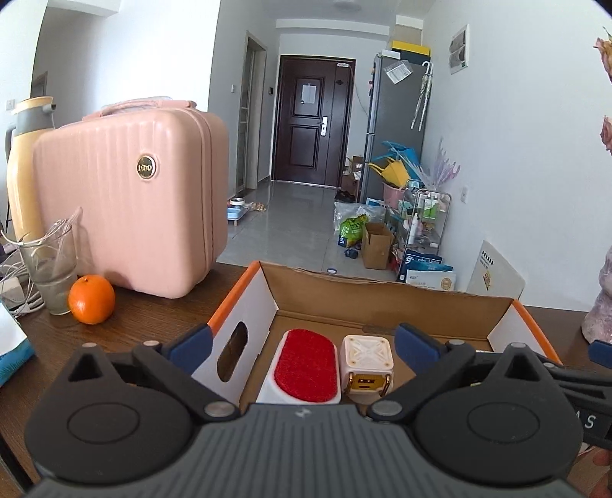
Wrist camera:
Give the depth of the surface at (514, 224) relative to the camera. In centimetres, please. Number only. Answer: 95
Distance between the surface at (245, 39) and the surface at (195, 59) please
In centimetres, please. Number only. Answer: 92
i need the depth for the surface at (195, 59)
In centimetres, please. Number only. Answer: 198
